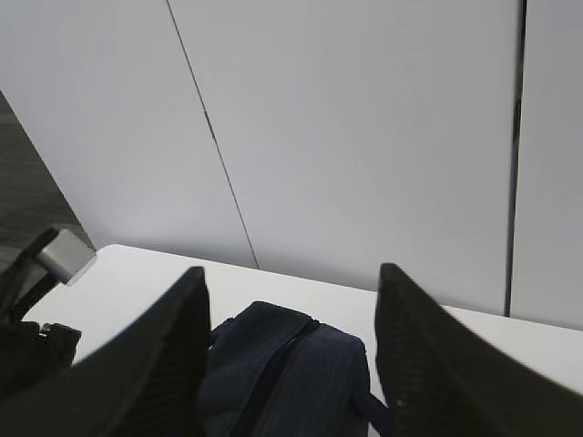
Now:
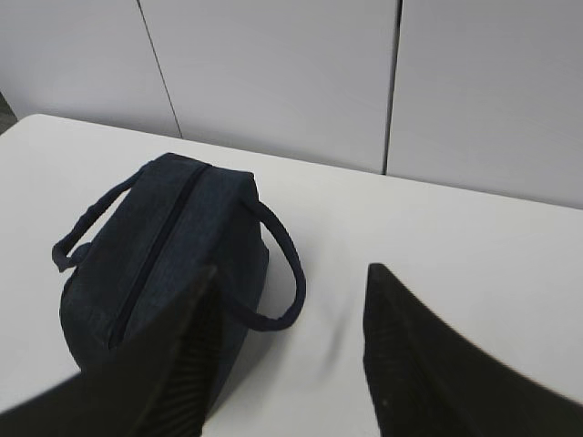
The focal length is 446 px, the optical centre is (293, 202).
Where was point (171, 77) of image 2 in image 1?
[248, 207]
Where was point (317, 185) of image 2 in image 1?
hidden
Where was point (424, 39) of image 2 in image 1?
[557, 160]
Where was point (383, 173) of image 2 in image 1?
[506, 314]
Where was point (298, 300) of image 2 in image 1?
out of view
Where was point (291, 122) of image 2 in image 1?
[382, 252]
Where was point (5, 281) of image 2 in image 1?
out of view
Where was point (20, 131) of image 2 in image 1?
[96, 264]
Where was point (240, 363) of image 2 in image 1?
out of view
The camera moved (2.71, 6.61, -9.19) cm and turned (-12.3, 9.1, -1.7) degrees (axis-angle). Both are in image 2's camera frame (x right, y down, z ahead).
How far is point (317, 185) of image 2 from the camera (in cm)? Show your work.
In image 1: hidden, so can't triangulate
Depth: about 70.9 cm
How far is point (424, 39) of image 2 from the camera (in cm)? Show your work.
In image 1: (557, 160)
Lens distortion: small
With the camera's turn undone = (557, 160) rotated by (12.3, -9.1, 1.7) degrees = (480, 74)
Shift in x = 480 - 424 = 56 px
Pixels from centre = 480 - 293 = 187 px
Depth = (focal length * move right - pixels from centre * move ahead) / shift = (446 * 2.71 - 187 * (-9.19)) / 56 = (1208.66 - (-1718.53)) / 56 = 2927.19 / 56 = 52.3 cm
